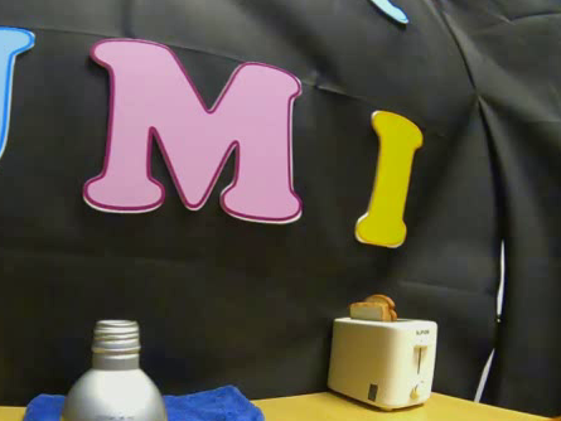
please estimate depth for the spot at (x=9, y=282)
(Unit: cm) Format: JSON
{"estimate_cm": 43.4}
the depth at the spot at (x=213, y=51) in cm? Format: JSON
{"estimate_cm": 67.9}
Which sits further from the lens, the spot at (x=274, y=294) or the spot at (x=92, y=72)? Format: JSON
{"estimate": "spot at (x=274, y=294)"}
